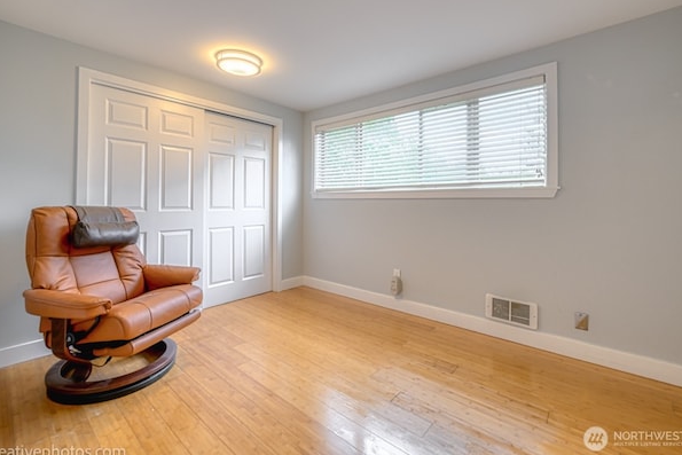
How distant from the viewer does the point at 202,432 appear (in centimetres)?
147

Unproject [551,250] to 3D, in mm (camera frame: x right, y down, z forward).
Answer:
(1577, 171, 2327)

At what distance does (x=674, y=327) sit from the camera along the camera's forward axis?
1.93 metres

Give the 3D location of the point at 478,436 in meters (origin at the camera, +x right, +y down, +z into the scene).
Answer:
(0.65, 0.99, 1.48)

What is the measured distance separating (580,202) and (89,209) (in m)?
3.41

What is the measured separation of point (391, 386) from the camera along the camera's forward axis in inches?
73.8

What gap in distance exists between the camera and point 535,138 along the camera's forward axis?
7.77 ft

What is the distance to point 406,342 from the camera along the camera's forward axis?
2.50 metres

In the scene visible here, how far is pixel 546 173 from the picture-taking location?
2.33m

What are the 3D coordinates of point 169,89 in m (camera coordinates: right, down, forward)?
(-1.58, -1.26, 2.78)

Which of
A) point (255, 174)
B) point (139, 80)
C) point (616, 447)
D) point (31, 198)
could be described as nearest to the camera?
point (616, 447)

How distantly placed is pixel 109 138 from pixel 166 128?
469 millimetres

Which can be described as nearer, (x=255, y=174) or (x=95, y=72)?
(x=95, y=72)

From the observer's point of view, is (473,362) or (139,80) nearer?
(473,362)

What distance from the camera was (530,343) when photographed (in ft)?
7.95

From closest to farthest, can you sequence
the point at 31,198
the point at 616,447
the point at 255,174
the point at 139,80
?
1. the point at 616,447
2. the point at 31,198
3. the point at 139,80
4. the point at 255,174

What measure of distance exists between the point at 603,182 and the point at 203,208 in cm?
335

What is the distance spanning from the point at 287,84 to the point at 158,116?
1.24 m

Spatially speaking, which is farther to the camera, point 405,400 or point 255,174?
point 255,174

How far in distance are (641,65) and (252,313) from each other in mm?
3580

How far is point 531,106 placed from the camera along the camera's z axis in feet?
7.84

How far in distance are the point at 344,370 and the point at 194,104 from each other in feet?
8.98

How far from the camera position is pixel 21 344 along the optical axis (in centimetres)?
210
